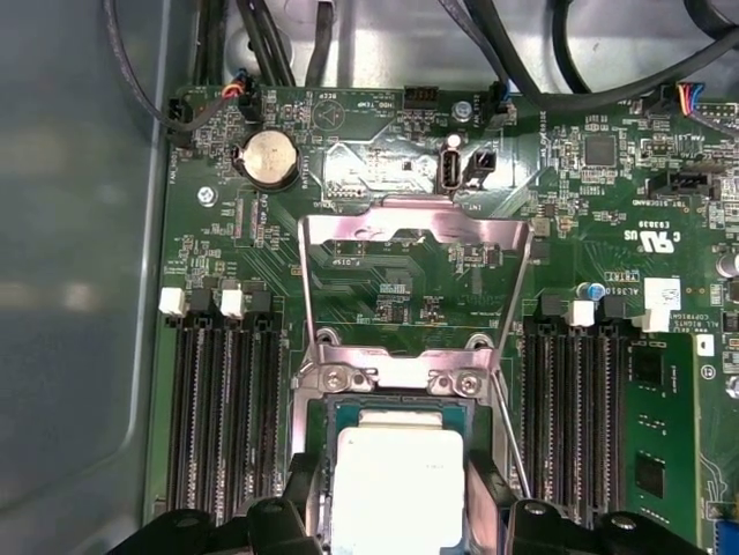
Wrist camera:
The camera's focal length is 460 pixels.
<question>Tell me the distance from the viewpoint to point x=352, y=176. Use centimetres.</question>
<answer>17.2 cm</answer>
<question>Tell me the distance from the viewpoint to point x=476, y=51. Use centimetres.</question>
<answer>18.9 cm</answer>
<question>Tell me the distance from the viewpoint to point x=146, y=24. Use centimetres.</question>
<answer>15.8 cm</answer>
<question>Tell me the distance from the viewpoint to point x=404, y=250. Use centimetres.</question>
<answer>16.9 cm</answer>
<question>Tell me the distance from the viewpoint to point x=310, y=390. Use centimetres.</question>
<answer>16.2 cm</answer>
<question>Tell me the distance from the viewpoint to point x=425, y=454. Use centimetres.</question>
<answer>15.2 cm</answer>
